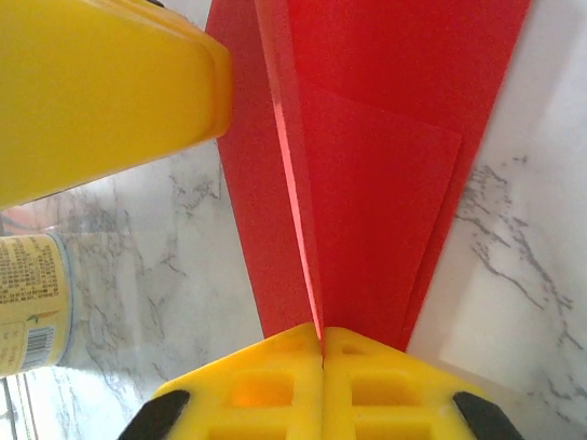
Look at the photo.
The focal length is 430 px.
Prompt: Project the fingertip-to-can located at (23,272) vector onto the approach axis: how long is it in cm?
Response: 10.1 cm in the pointing direction.

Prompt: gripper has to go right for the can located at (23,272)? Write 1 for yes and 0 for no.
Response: 0

